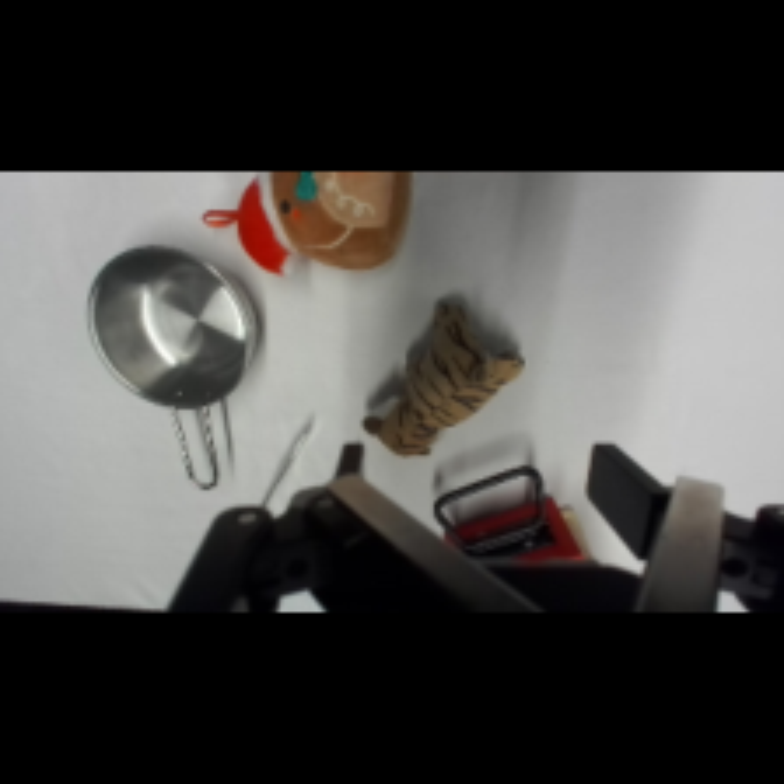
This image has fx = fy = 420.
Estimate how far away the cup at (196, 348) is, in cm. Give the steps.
Physical size ≈ 12.7 cm
Edge pixels: (138, 393), (250, 308)
Size in the image = sqrt((250 - 138)^2 + (393 - 308)^2) = 141 px
Depth = focal length * physical size / size in the image = 420 * 12.7 / 141 = 37.8 cm
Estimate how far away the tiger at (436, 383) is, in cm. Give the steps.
Physical size ≈ 11.9 cm
Edge pixels: (383, 440), (476, 341)
Size in the image = sqrt((476 - 383)^2 + (440 - 341)^2) = 136 px
Depth = focal length * physical size / size in the image = 420 * 11.9 / 136 = 36.8 cm
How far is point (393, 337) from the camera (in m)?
0.390
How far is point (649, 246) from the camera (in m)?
0.357
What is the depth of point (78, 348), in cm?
40.5
